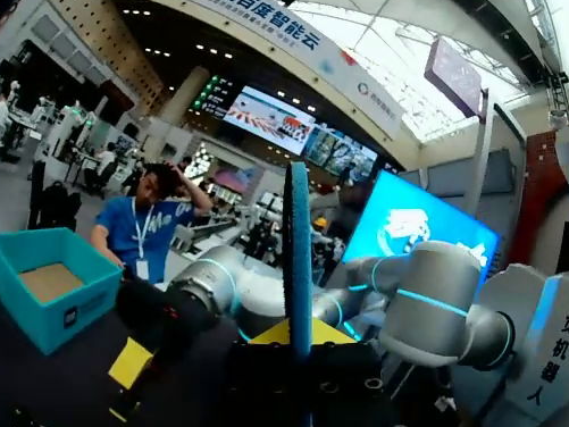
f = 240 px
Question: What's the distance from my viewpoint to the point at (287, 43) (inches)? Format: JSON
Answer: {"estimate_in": 232.5}

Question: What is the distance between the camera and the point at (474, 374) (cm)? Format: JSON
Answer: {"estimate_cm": 29.9}

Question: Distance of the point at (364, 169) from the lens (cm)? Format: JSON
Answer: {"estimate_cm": 761.3}

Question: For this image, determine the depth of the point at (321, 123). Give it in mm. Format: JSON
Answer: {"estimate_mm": 7628}

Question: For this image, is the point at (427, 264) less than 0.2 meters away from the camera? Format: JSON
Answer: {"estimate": false}

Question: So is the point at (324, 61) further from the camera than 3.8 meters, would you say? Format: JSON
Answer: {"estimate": true}

